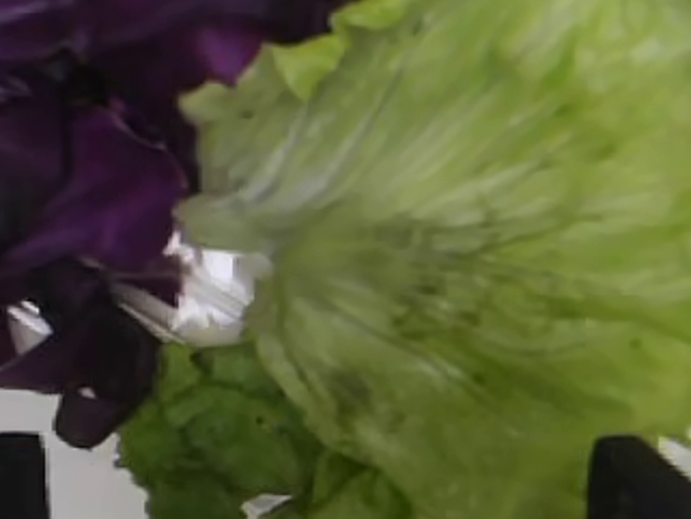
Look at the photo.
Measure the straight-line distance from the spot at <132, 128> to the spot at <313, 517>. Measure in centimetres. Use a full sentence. The estimated distance from the spot at <313, 517> to the spot at <132, 128> is 6.7 cm.
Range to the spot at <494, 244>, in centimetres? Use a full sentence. From the viewpoint of this photo, the spot at <494, 244> is 14.9 cm away.
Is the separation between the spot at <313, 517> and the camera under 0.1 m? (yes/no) No
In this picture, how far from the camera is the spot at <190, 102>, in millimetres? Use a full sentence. Seen from the camera, the spot at <190, 102> lies at a depth of 145 mm.
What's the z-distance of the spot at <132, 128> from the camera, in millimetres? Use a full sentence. Measured from the camera, the spot at <132, 128> is 165 mm away.
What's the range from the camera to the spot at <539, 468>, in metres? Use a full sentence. Measured from the camera, the spot at <539, 468> is 0.151 m away.
